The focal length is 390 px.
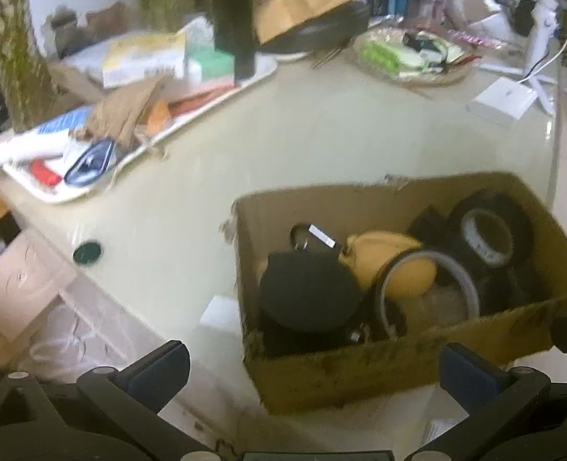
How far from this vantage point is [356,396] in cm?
23.1

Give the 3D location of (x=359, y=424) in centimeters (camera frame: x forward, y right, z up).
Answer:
(23.0, 4.8, -12.6)

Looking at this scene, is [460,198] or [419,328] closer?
[419,328]

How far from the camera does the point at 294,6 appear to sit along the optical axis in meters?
0.591

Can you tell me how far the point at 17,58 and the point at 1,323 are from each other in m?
0.548

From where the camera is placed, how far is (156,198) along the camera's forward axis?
40.4cm

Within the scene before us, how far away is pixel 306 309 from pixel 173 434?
0.144m

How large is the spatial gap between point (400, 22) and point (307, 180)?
0.560m

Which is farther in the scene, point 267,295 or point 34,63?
point 34,63

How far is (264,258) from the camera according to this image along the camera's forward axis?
29.9cm

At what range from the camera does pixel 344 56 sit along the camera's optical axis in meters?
0.679

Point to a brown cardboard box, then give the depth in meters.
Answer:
(370, 368), 0.203 meters

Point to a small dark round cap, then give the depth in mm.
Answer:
(87, 252), 345 mm

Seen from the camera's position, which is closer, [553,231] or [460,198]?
[553,231]

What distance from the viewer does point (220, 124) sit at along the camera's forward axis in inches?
19.84

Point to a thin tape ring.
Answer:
[429,286]

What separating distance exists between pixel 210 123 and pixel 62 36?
592mm

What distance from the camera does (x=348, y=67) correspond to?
638 mm

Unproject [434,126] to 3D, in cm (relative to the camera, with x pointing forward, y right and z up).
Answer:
(49.1, 20.2, 14.4)

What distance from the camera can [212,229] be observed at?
0.365m
